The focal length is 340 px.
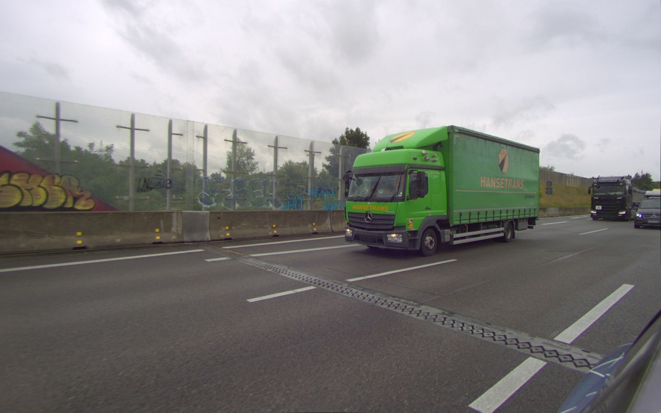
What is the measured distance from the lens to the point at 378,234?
31.8ft

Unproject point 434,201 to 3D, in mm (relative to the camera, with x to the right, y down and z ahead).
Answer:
(3061, -42, 9661)

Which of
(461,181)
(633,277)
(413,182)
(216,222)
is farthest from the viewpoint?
(216,222)

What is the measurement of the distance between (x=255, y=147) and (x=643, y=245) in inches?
575

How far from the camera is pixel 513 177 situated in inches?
506

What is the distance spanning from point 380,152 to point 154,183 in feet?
25.5

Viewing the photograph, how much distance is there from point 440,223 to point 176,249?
327 inches

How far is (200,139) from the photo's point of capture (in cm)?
1287

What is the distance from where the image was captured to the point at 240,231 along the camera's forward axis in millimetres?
12710

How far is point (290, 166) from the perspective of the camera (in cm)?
5496

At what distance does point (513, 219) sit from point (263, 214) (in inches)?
377

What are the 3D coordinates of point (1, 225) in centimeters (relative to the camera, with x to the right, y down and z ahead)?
(-814, 55, 858)

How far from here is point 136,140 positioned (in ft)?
37.7

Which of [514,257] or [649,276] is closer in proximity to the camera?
[649,276]

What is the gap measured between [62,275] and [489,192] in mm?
11832

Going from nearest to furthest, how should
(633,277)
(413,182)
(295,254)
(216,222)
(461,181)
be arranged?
(633,277)
(413,182)
(295,254)
(461,181)
(216,222)

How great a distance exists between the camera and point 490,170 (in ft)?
38.0

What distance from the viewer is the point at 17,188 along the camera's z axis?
9.63 meters

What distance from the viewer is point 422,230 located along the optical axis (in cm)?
948

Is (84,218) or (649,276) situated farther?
(84,218)

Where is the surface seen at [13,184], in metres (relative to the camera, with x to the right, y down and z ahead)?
(-8.69, -0.47, 9.51)

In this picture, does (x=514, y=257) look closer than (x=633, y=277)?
No

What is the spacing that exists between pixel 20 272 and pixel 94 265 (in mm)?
1260
